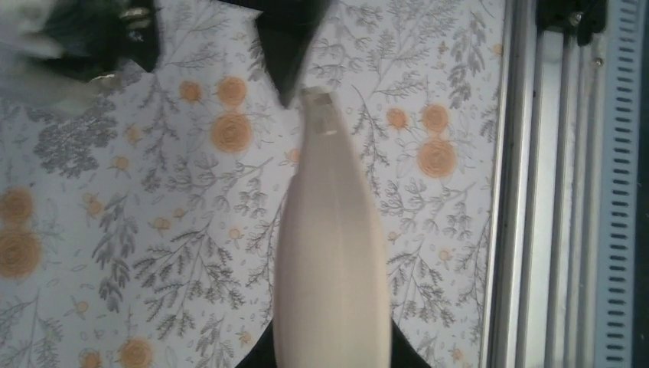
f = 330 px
Find the real distance, not the image one, between the point at x=177, y=166 and the point at x=57, y=159.
A) 0.071 m B) 0.109 m
Answer: B
I'd like the distance from the camera to the point at x=497, y=203.
A) 0.731 m B) 0.333 m
Answer: B
From this vantage point, how far off is the point at x=177, y=166?
A) 0.467 m B) 0.206 m C) 0.310 m
Answer: C
Depth to the point at x=586, y=30, please.
A) 0.653 m B) 0.342 m
Answer: B
Roughly how far is the point at x=586, y=30 from the point at x=497, y=203 in the actual scene?
A) 0.140 m B) 0.301 m C) 0.205 m
Answer: C
Find out if the point at x=422, y=170 is farther than 0.8 m from the camera
A) Yes B) No
Answer: B
What's the distance to the point at x=30, y=146 from the camera position?
A) 0.301 m B) 0.120 m C) 0.190 m
Answer: A
